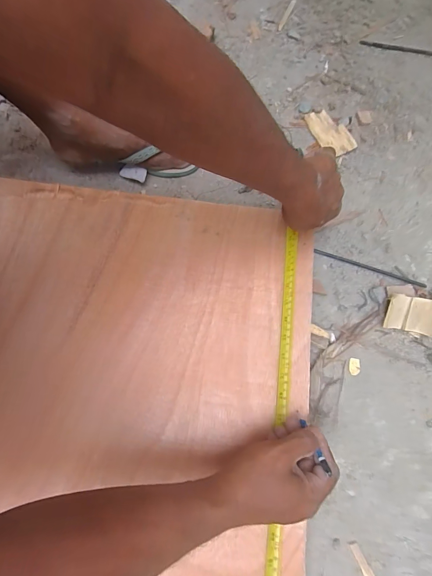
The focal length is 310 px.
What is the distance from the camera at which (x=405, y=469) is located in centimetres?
46.5

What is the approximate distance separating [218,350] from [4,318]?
324 mm

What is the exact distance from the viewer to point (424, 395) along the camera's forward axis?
48.4 centimetres

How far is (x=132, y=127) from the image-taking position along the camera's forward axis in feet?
0.77

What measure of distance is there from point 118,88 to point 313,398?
447mm

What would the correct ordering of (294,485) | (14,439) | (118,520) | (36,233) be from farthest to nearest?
1. (36,233)
2. (14,439)
3. (294,485)
4. (118,520)

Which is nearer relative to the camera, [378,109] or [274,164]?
[274,164]

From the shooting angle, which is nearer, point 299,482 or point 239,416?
point 299,482

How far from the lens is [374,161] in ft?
1.86

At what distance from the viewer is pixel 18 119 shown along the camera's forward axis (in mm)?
587

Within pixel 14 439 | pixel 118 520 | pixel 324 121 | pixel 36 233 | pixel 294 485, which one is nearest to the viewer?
pixel 118 520

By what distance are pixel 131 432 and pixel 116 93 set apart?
0.39 metres

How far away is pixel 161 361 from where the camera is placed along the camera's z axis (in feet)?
1.47

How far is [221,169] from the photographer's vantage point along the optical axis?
0.29 meters

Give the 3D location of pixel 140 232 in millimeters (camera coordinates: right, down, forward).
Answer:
(-121, -92, 493)

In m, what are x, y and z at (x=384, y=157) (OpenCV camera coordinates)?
(0.305, -0.239, 0.566)

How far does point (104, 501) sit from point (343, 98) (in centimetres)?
72.6

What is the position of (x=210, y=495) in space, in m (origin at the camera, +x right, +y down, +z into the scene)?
(-0.007, 0.194, 0.321)

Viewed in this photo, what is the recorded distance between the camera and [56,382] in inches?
17.35

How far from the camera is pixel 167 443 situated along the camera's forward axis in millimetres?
425

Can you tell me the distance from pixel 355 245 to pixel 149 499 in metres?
0.45

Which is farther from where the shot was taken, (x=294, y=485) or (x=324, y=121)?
(x=324, y=121)

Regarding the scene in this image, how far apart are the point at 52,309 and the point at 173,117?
35.8 centimetres
